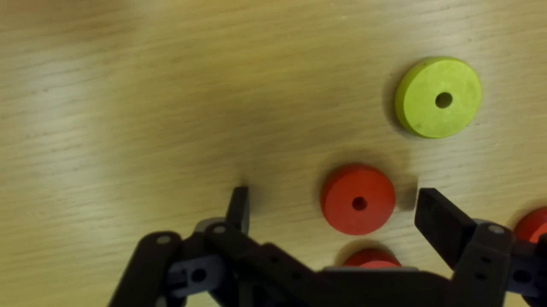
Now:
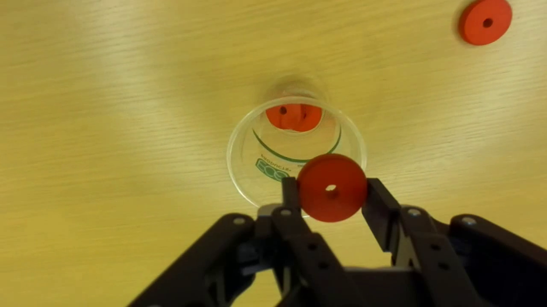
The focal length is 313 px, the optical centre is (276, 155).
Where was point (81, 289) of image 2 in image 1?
out of view
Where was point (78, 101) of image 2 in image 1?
out of view
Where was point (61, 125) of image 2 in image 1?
out of view
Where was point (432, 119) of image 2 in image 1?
out of view
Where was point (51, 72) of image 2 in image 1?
out of view
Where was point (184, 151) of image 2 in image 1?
out of view
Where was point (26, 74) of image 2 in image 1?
out of view
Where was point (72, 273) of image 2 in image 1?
out of view
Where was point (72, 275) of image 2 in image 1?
out of view
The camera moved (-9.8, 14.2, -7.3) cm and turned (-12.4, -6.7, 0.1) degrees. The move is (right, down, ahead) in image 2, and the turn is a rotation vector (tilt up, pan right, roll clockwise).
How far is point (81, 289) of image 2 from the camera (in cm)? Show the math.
Match in image 1: out of view, so can't triangulate
Estimated depth ≈ 46.6 cm
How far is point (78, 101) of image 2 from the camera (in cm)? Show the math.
Match in image 1: out of view, so can't triangulate
Estimated depth ≈ 31.7 cm
